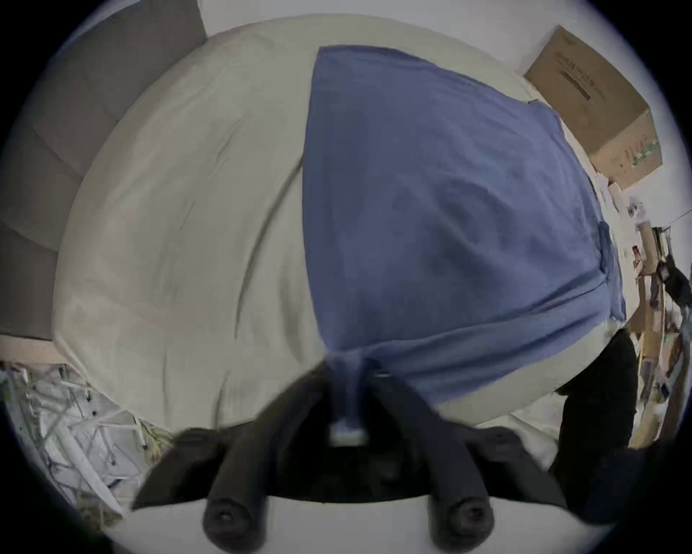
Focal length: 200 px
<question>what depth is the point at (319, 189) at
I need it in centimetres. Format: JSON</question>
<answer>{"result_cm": 13.0}</answer>
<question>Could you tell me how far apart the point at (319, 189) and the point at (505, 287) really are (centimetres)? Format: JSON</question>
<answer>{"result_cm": 15.1}</answer>
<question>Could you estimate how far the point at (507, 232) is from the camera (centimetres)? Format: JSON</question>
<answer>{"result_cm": 12.8}</answer>
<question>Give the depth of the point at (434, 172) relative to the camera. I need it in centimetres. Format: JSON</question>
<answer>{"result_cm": 13.3}</answer>
